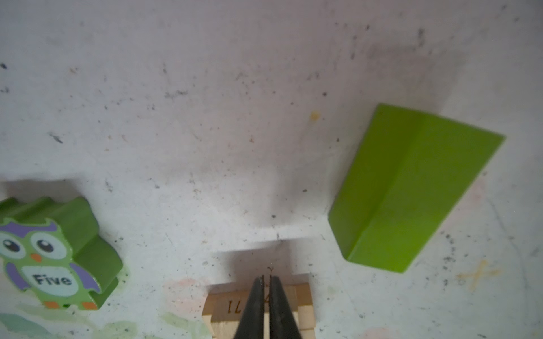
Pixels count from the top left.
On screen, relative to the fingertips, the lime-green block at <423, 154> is higher.
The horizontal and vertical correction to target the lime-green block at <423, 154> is 5 cm right and 7 cm up.
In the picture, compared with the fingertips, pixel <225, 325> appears lower.
